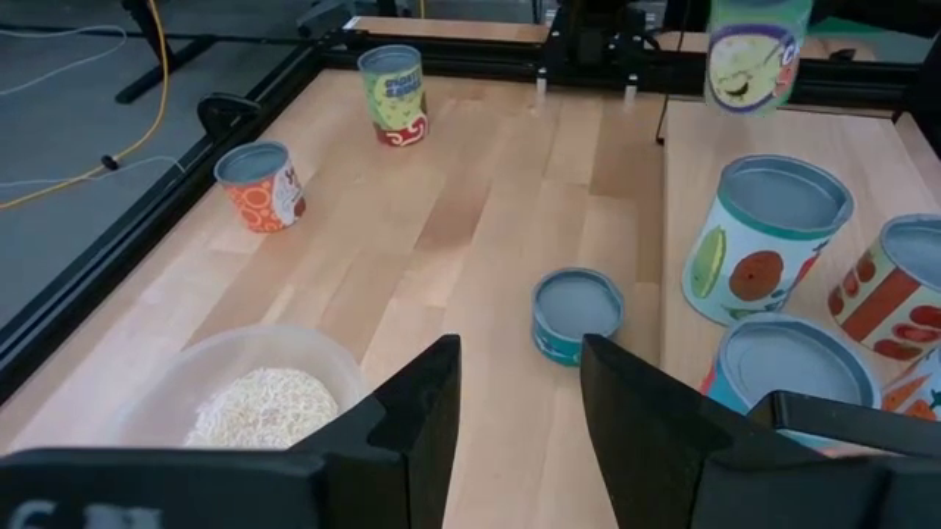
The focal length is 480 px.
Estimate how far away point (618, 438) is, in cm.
8.3
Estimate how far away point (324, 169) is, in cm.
50.6
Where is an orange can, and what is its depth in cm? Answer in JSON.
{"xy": [256, 177], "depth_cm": 42.6}
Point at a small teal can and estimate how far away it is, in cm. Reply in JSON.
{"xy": [577, 296], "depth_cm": 34.2}
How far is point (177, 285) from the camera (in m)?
0.404
